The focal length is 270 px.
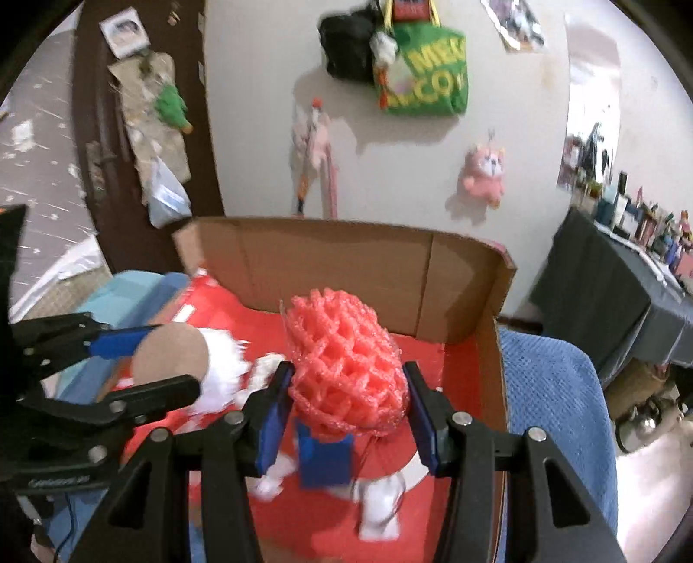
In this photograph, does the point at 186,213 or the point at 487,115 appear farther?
the point at 186,213

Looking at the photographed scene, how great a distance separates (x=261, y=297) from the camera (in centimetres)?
33.7

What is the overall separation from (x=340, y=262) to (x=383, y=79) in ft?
2.706

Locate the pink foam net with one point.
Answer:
(347, 364)

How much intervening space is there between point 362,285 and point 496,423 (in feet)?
0.616

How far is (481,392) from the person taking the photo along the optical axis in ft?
0.698

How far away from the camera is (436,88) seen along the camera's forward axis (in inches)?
25.05

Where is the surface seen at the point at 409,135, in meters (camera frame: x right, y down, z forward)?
(0.250, -0.666, 0.902)

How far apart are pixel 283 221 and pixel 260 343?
0.148 metres

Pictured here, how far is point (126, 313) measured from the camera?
368 mm

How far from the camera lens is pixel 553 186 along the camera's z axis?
0.788 meters

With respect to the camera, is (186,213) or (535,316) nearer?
(186,213)

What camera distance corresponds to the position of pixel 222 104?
3.306 feet

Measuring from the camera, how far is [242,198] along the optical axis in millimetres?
1370

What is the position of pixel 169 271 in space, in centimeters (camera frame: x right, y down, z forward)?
(-93.0, -15.0, 116.1)

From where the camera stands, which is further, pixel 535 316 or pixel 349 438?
pixel 535 316

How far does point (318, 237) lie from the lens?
0.258 meters

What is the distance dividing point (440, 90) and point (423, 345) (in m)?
0.854
